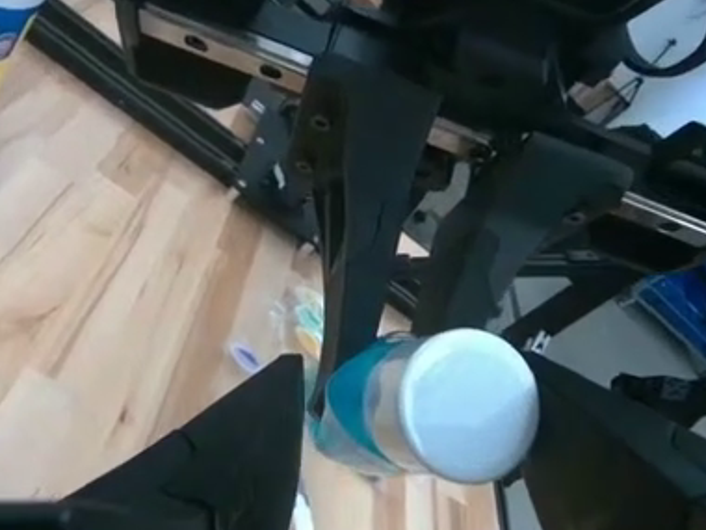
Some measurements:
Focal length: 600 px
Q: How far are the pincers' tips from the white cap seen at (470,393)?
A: 22 mm.
